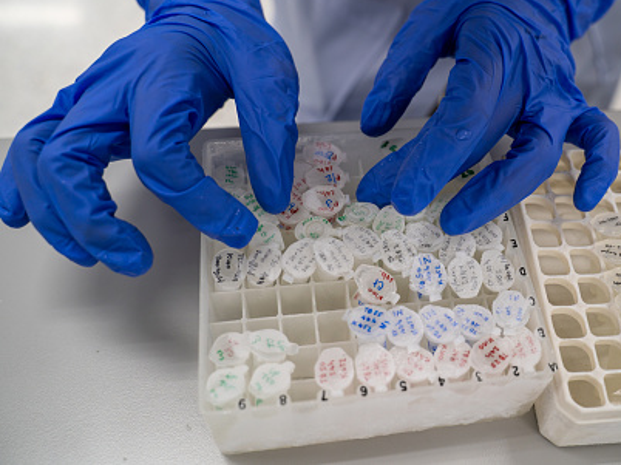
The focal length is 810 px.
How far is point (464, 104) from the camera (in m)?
0.31
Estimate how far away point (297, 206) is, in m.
0.32
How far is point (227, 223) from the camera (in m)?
0.29
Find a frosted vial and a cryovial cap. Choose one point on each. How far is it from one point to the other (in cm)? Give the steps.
Frosted vial: at (374, 366), depth ≈ 27.7 cm
Cryovial cap: at (334, 371), depth ≈ 27.5 cm
Offset across the image ≈ 1.4 cm
Depth offset = 27.7 − 27.5 = 0.2 cm
Total distance = √(offset across the image² + depth offset²) = √(1.4² + 0.2²) = 1.4 cm
